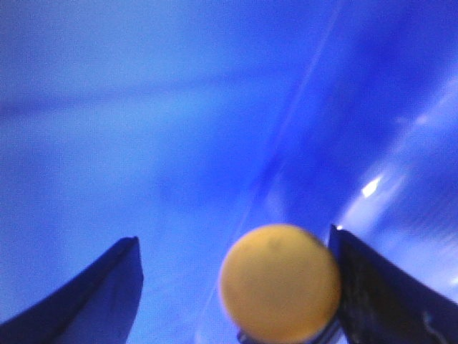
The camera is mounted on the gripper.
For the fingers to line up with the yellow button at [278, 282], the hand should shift 0.5 inches to the right.
